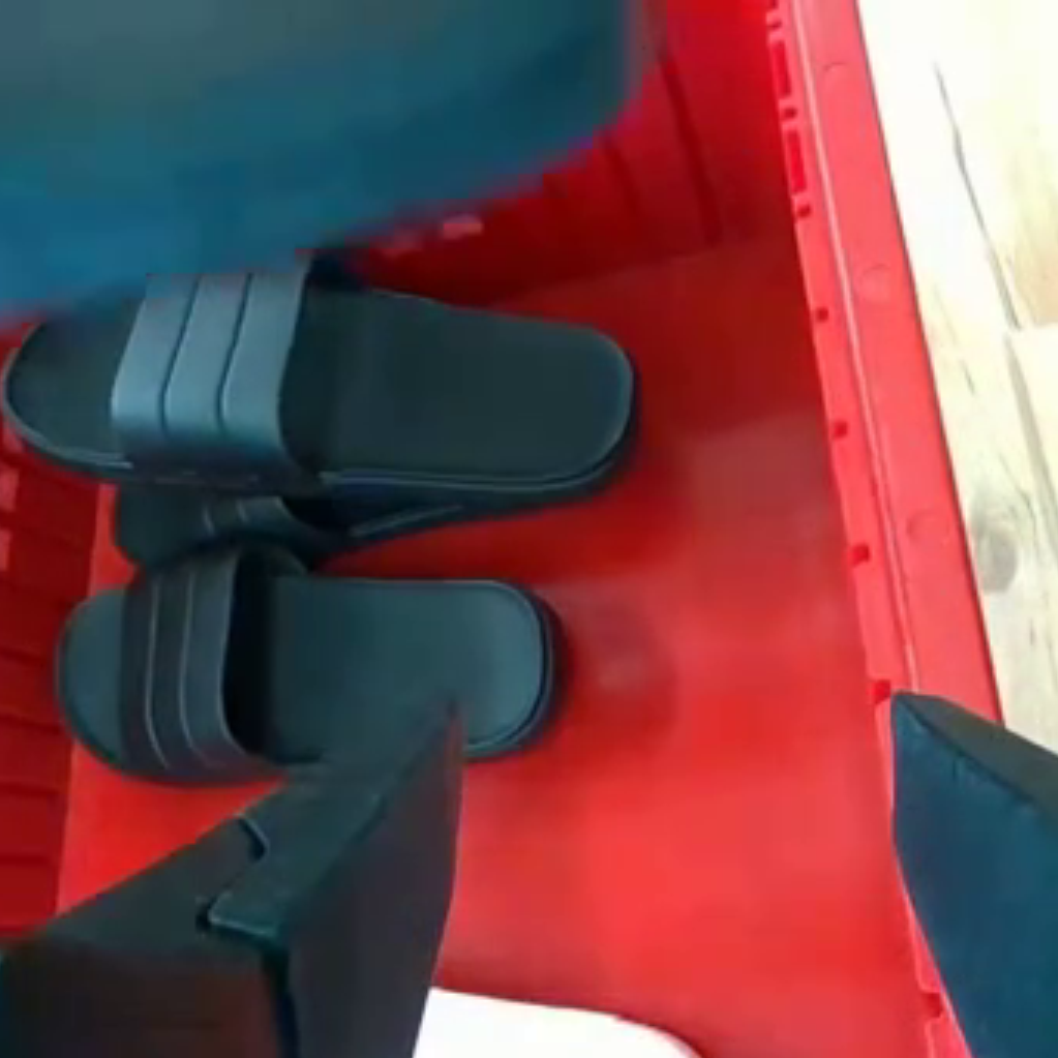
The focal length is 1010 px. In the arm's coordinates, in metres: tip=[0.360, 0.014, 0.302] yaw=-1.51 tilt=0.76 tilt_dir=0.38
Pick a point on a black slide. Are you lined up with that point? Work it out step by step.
Black slide: at (243, 665)
Spot straight below the gripper: (863, 892)
Offset right in the picture ≈ -0.257 m
Offset up in the picture ≈ 0.099 m
Picture right, in the arm's axes = (cos(yaw), sin(yaw)) = (cos(-1.51), sin(-1.51)) = (0.061, -0.998)
Picture up, in the arm's axes = (-sin(yaw), cos(yaw)) = (0.998, 0.061)
Move = offset right · picture right + offset up · picture up = -0.257 · (0.061, -0.998) + 0.099 · (0.998, 0.061) = (0.083, 0.263) m
Goal = tip + move = (0.360, 0.014) + (0.083, 0.263) = (0.443, 0.277) m
Distance to move = √(0.083² + 0.263²) = 0.276 m
Lined up (within 0.02 m)? 0.276 ≥ 0.02, so no
